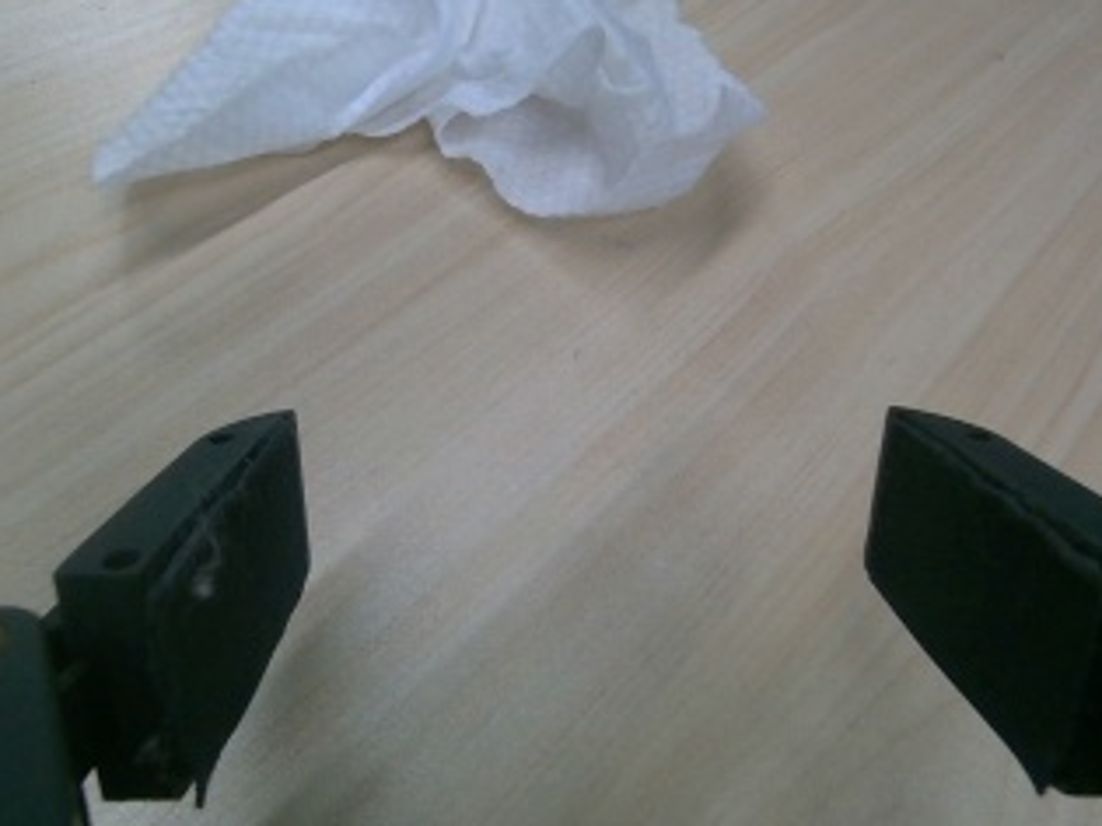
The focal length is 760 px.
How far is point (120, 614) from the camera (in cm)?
6.2
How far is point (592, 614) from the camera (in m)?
0.123
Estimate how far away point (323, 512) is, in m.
0.126
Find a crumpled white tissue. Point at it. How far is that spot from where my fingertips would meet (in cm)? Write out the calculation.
Where the fingertips would meet: at (579, 456), depth ≈ 11.4 cm
Crumpled white tissue: at (474, 82), depth ≈ 16.8 cm
Ahead = object depth - fingertip depth = 16.8 - 11.4 = 5.4 cm
Right of the fingertips ≈ -1.9 cm
Down from the fingertips ≈ -8.0 cm
Distance = √(ahead² + right² + down²) = √(5.4² + (-1.9)² + (-8.0)²) = 9.8 cm
